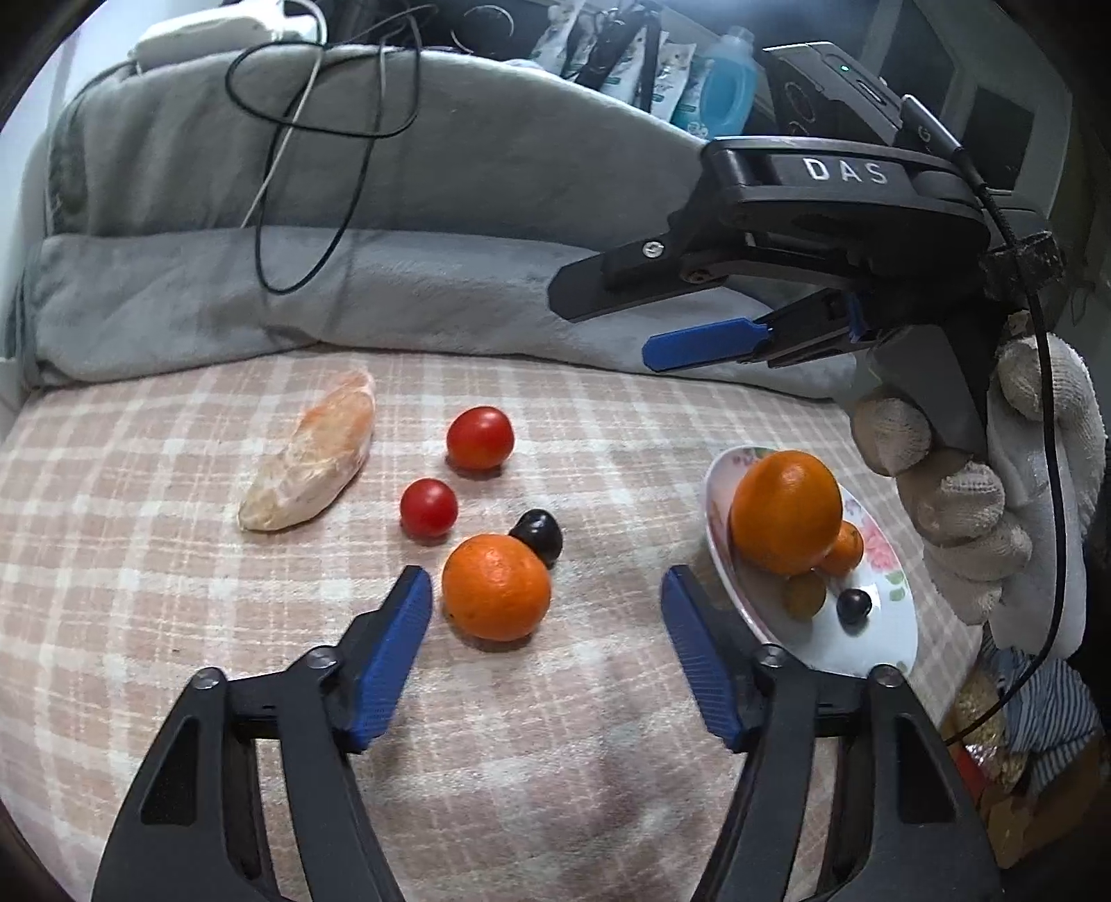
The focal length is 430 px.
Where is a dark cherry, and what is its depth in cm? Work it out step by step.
Location: (539, 535)
Edges: (520, 516), (561, 552)
Span in pixels = √((561 - 520)² + (552 - 516)²) = 55 px
Physical span ≈ 2.3 cm
Distance from the camera = focal length · physical span / span in pixels = 430 · 2.3 / 55 = 18.0 cm
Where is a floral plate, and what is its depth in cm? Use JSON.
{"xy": [882, 639], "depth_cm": 18.1}
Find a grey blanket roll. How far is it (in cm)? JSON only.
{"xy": [362, 285], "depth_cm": 22.2}
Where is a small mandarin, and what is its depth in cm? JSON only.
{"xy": [495, 587], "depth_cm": 13.9}
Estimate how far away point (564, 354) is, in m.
0.301
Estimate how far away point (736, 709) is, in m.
0.066
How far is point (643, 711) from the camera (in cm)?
14.7
